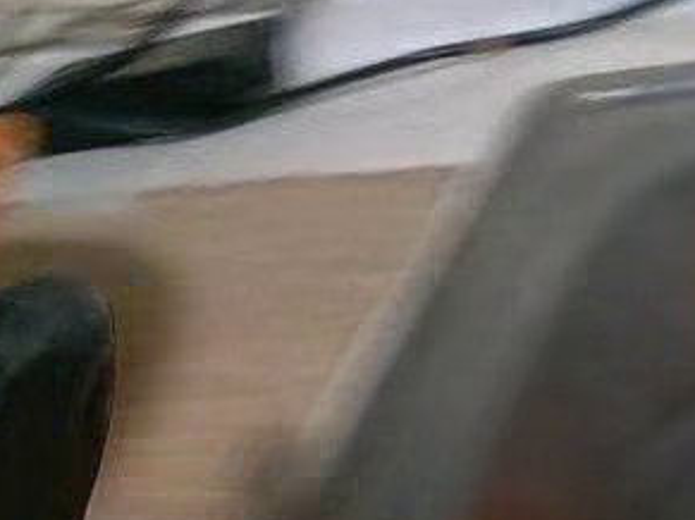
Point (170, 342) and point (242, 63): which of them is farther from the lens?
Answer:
point (242, 63)
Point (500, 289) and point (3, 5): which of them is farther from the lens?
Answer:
point (3, 5)
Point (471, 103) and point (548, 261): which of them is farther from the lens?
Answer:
point (471, 103)
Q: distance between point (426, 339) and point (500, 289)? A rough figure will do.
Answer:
about 1in
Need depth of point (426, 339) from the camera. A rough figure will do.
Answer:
about 10in
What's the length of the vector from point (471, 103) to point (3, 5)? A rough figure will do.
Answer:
about 12in
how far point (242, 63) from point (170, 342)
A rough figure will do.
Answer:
about 8in
